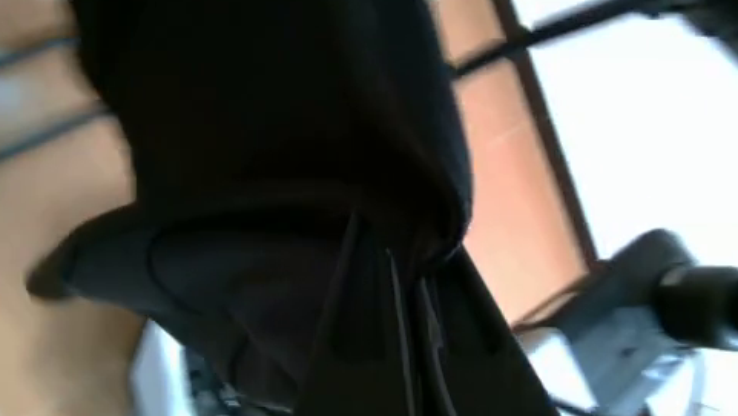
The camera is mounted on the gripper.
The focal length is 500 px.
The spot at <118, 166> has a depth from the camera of 43.8 in.
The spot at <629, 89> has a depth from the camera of 54.4 in.
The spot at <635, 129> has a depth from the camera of 55.8 in.
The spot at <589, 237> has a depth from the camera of 67.3 in.
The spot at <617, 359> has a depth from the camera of 22.7 in.
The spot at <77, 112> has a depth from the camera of 42.4 in.
